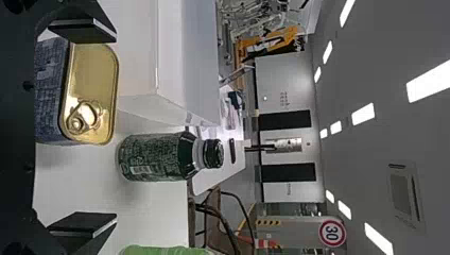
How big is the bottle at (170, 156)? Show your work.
Physical span: about 13.4 cm
Edges: (119, 160), (223, 152)
Span in the image = sqrt((223 - 119)^2 + (160 - 152)^2) = 104 px
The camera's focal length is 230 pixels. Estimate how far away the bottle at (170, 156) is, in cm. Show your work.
Depth = focal length * physical span / span in the image = 230 * 13.4 / 104 = 29.6 cm
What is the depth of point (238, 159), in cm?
167.0
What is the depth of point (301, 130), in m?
7.473
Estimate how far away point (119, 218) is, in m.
0.296
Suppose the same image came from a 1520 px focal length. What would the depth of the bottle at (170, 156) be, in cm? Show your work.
Depth = focal length * physical span / span in the image = 1520 * 13.4 / 104 = 195.8 cm
